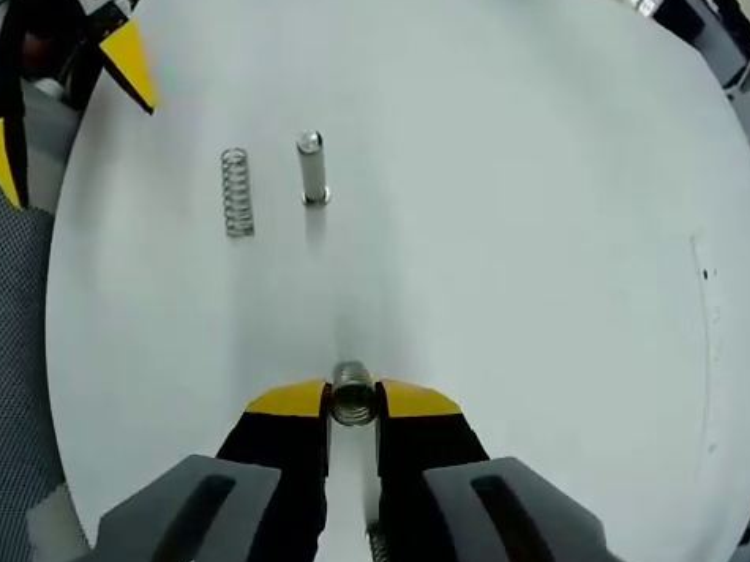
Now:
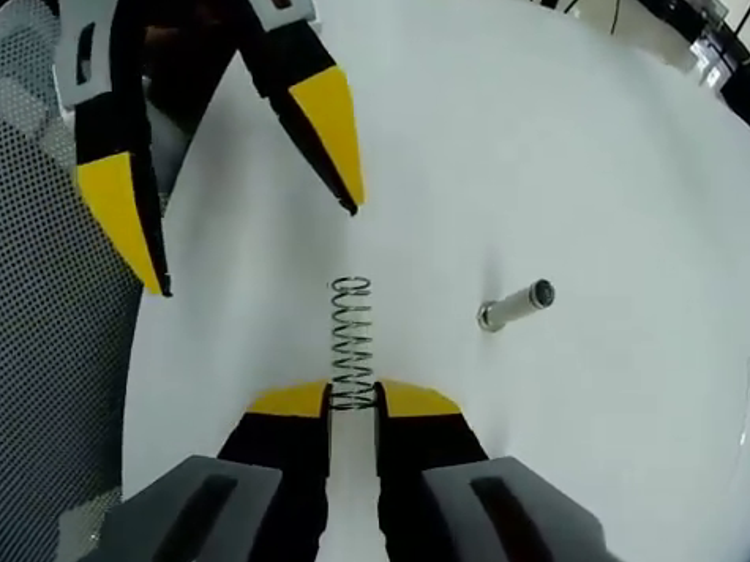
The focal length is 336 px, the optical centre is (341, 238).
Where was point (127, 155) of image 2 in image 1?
[1, 119]
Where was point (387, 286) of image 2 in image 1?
[216, 186]
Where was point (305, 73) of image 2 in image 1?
[109, 32]
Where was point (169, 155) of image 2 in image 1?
[62, 133]
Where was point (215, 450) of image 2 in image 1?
[103, 357]
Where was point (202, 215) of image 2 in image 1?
[85, 170]
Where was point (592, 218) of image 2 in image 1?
[431, 98]
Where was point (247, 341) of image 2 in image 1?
[116, 256]
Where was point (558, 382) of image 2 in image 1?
[403, 251]
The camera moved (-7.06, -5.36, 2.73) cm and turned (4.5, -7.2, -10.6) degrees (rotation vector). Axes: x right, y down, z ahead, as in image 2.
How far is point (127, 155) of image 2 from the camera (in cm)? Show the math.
In image 1: (1, 119)
Lens distortion: too large to triangulate
Depth by eye: about 8.6 cm
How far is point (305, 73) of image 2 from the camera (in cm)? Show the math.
In image 1: (109, 32)
Lens distortion: too large to triangulate
Depth by eye: about 10.4 cm
